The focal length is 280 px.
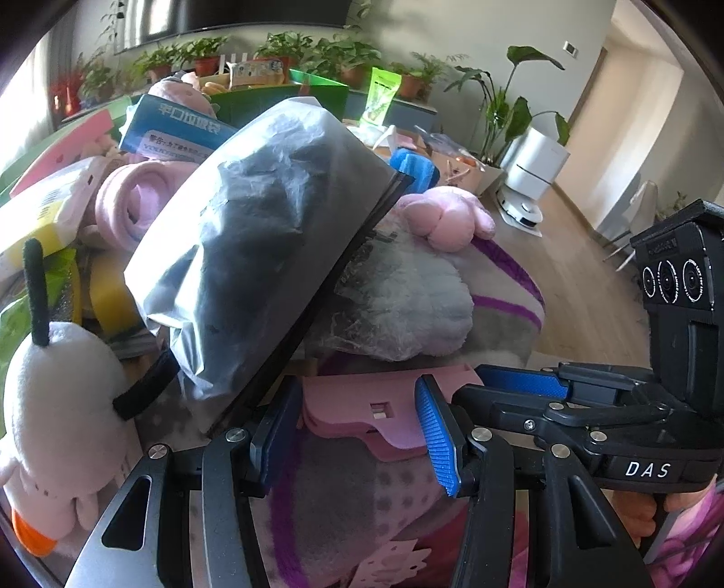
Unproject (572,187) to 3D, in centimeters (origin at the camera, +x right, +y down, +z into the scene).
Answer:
(221.2, -125.2, 207.9)

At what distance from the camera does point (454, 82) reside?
1105 mm

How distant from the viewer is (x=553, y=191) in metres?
2.239

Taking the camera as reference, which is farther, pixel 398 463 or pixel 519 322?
pixel 519 322

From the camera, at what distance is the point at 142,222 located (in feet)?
0.337

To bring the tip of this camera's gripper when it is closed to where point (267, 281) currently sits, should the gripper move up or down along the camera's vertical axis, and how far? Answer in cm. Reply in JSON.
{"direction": "up", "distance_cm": 4.3}

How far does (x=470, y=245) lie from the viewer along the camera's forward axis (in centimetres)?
23.3

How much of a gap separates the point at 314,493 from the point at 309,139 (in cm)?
14.3

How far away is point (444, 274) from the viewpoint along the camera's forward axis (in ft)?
0.452

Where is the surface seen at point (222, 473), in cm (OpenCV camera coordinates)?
(-3.6, 4.3, 5.6)

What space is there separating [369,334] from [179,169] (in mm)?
125

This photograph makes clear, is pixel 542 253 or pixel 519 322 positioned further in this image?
pixel 542 253

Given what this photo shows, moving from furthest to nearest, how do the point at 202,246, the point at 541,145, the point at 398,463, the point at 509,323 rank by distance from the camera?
the point at 541,145
the point at 509,323
the point at 398,463
the point at 202,246

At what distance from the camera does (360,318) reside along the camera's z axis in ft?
0.369

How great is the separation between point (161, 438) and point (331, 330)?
0.099 metres

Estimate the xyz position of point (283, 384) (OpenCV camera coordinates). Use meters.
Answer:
(-0.030, 0.030, 0.104)

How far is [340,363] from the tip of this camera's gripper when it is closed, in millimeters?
13

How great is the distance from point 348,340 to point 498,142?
64.03 inches

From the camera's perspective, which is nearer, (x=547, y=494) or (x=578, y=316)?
(x=547, y=494)

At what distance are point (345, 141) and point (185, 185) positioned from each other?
0.066m

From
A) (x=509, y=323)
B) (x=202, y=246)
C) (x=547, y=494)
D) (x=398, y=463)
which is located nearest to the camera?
(x=547, y=494)

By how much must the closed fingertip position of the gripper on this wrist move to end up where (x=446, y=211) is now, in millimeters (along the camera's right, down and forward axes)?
(53, -92, 26)

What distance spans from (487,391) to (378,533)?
8.2cm

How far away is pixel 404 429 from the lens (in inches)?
4.27

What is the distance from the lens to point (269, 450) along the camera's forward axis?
71mm

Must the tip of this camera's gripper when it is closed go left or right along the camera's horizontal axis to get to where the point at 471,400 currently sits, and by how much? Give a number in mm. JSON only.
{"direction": "right", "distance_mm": 48}

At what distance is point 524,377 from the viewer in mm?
128
